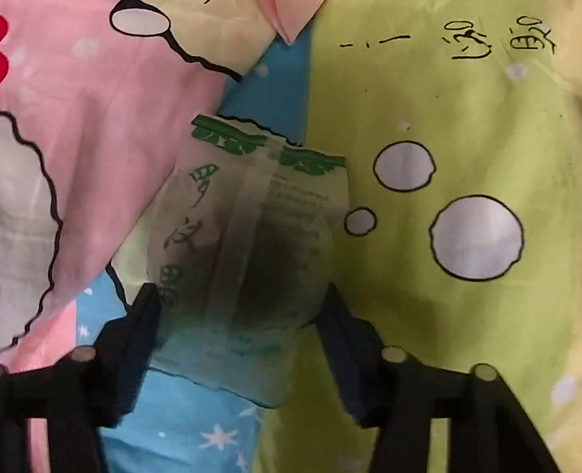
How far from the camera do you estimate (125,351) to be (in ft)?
0.24

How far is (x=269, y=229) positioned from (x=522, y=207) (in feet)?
0.31

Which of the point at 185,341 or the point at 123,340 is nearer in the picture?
the point at 123,340

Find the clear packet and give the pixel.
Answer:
(250, 244)

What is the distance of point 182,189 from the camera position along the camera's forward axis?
100 millimetres

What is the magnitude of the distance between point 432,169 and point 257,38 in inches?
4.06

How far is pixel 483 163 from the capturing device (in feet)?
0.35

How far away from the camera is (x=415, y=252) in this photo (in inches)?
4.53

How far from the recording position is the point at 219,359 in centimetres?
10.4

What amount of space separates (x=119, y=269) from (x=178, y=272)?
0.208ft

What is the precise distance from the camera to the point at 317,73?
0.491ft

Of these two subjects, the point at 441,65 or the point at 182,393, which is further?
the point at 182,393

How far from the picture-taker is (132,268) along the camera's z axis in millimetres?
140

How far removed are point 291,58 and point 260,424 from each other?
7.15 inches

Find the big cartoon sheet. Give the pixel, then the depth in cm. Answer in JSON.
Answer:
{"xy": [426, 158], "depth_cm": 11.7}

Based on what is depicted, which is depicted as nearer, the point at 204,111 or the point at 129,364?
the point at 129,364

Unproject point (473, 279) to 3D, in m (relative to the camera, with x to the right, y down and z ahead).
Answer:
(0.066, 0.017, 0.105)

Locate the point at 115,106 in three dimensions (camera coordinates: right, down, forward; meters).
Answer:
(-0.072, -0.054, 0.115)

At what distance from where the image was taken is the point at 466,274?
0.349 feet
